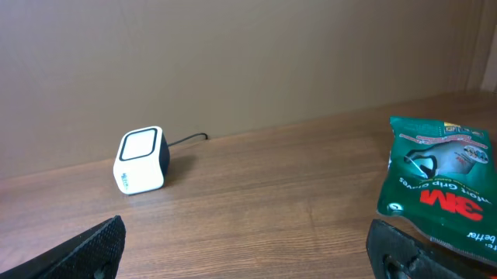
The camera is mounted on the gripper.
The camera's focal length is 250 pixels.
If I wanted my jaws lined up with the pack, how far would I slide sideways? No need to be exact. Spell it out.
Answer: Two hundred twenty-seven millimetres to the right.
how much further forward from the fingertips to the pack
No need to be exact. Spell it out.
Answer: One hundred seventy-three millimetres.
